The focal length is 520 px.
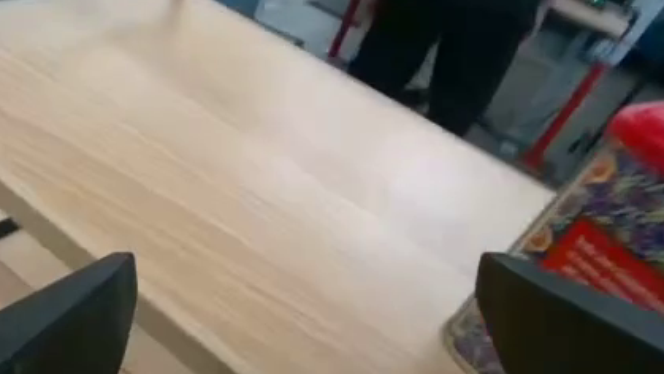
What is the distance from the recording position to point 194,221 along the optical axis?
0.510 ft

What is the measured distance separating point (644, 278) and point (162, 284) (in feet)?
0.367

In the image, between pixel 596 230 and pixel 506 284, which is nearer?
pixel 506 284

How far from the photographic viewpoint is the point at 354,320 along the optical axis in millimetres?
150

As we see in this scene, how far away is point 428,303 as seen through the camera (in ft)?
0.554

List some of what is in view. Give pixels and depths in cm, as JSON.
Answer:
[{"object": "red box", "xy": [661, 236], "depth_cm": 11.5}]

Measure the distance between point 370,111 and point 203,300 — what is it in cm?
15.5

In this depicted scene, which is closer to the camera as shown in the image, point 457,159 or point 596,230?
point 596,230

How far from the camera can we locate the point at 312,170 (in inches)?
7.95

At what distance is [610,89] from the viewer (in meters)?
3.551

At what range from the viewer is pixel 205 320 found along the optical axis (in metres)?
0.129

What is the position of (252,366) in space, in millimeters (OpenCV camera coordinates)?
(-20, 44, 125)

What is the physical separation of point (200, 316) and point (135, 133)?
7.9 centimetres

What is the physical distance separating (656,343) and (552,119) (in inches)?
133.16

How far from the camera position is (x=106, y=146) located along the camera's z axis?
16.5 cm

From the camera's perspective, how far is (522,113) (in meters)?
3.221

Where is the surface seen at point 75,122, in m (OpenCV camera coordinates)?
(-0.089, -0.022, 0.168)

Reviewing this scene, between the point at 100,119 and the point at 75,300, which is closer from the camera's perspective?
the point at 75,300
